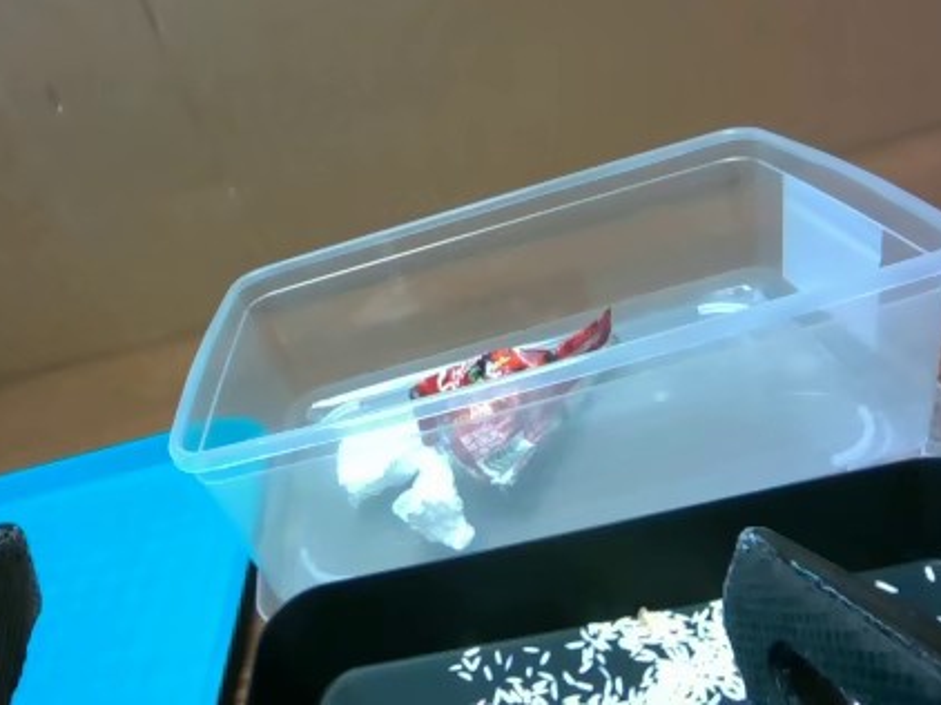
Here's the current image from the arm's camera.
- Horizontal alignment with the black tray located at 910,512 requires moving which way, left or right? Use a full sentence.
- With respect to the fingers, the black tray located at 910,512 is located on the right.
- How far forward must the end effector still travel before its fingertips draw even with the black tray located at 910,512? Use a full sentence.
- The axial distance from the jaws to the black tray located at 910,512 is 13.2 centimetres.
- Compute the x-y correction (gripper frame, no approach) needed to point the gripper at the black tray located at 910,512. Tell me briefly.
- Shift 19.1 centimetres to the right and 10.5 centimetres down.
